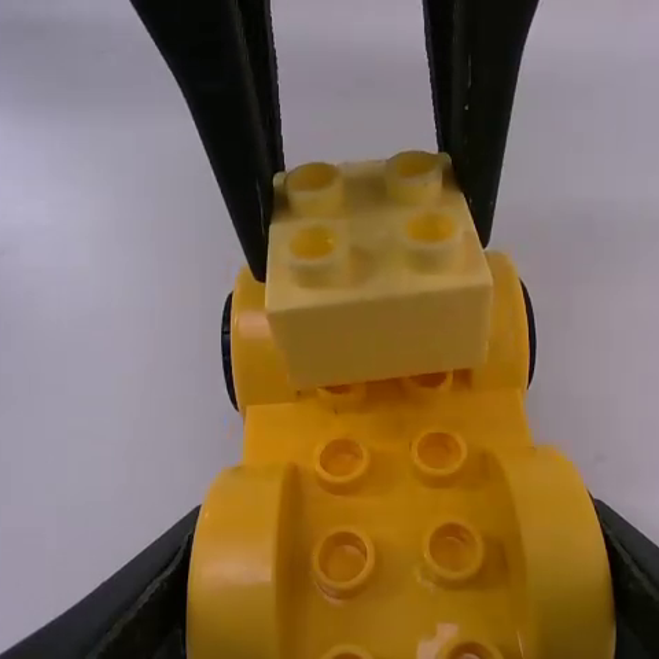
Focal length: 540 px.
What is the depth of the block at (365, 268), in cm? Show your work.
Actual size ≈ 3.2 cm
Endpoints: (267, 281), (484, 254)
Size in pixels = sqrt((484 - 267)^2 + (281 - 254)^2) = 219 px
Depth = focal length * actual size / size in pixels = 540 * 3.2 / 219 = 7.9 cm
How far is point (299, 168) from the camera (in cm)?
9.1
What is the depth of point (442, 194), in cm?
8.8
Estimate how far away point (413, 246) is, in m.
0.079
